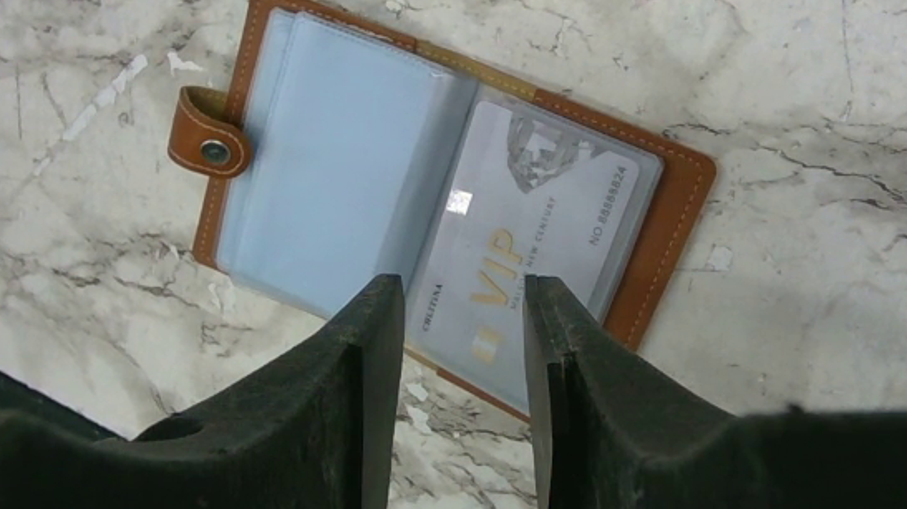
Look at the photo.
Along the gripper's pointing direction, the card holder at [337, 155] lies ahead of the fingertips by 80 millimetres.
From the end effector fingertips to the pale VIP card at [536, 221] it is 72 millimetres.
The card holder at [337, 155] lies to the gripper's left.
